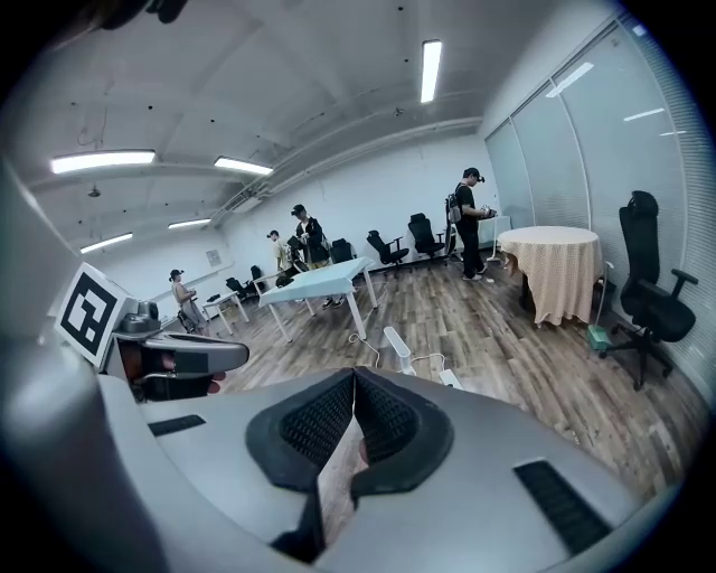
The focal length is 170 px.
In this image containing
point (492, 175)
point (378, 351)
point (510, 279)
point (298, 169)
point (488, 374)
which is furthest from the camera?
point (298, 169)

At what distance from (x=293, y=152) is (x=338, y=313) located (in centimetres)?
316.8

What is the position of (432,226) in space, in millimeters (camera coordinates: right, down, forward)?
(1715, -1256, 3440)

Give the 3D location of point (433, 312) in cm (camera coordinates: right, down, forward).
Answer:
(92.1, 34.3, 185.8)

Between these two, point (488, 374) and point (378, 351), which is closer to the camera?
point (488, 374)

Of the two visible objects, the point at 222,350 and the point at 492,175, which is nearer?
the point at 222,350

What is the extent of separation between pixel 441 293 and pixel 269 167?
3812 mm

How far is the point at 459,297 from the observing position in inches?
77.87

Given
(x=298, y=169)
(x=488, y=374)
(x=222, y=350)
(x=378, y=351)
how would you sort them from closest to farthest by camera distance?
(x=222, y=350)
(x=488, y=374)
(x=378, y=351)
(x=298, y=169)

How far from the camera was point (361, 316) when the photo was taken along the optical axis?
2.299 meters

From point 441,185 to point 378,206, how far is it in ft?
4.801

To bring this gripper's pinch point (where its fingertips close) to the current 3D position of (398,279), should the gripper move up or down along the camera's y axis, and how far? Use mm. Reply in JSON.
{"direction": "up", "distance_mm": 137}

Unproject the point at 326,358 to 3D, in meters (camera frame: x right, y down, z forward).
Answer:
(-0.297, 0.784, 1.666)

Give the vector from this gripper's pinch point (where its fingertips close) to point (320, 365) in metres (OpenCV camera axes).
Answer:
(-0.336, 0.773, 1.484)

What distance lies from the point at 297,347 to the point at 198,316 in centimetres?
233.2

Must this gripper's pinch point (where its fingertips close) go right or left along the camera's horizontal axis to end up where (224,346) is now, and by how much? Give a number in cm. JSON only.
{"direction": "left", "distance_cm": 11.7}

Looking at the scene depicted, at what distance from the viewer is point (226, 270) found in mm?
5220

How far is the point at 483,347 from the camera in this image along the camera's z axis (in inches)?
45.19

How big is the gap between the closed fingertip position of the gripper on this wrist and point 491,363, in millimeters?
1456

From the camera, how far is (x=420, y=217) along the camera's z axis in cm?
341.3

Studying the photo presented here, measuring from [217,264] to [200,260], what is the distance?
0.620 m

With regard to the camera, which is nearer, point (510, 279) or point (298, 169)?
point (510, 279)

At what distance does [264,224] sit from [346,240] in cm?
264.9

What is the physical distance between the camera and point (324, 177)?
3718mm

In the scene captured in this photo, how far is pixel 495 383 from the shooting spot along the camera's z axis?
839 mm

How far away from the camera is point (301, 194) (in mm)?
4004

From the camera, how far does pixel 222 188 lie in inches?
132.99
